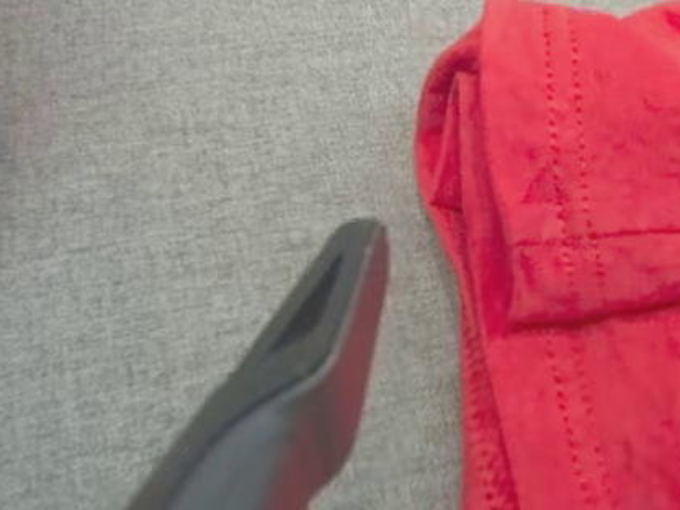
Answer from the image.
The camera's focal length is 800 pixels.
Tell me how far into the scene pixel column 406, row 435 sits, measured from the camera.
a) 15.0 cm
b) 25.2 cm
a)
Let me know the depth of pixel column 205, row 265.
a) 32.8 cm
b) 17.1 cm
b)
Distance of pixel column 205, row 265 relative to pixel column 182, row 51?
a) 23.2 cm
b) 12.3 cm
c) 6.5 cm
c)
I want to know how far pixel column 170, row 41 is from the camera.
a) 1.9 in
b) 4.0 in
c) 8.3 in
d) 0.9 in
c)
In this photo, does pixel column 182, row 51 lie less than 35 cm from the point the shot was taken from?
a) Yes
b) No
a)
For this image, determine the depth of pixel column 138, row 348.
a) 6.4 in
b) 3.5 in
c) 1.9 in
a)
